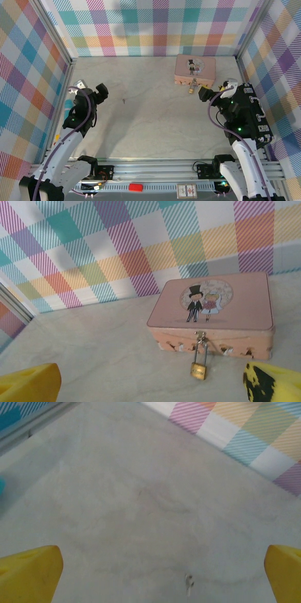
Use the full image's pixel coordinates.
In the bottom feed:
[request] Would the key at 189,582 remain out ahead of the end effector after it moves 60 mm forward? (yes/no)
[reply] Yes.
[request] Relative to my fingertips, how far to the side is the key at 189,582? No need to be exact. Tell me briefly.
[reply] For the key at 189,582: 43 mm to the right.
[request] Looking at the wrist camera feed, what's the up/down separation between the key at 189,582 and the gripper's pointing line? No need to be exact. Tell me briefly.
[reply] 213 mm down in the tool frame.
